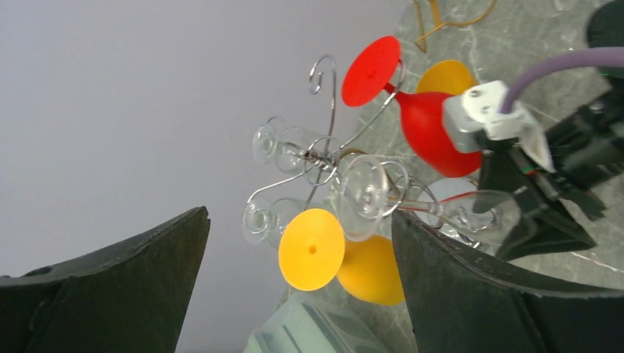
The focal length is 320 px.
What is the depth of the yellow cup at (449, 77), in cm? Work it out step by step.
Actual span ≈ 7.2 cm
Edge pixels: (423, 75), (475, 79)
Span in pixels = √((475 - 423)² + (79 - 75)²) = 52 px
Depth = focal length · actual span / span in pixels = 320 · 7.2 / 52 = 44.3 cm
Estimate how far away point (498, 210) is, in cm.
31.9
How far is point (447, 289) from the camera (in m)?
0.088
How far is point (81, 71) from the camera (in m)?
0.479
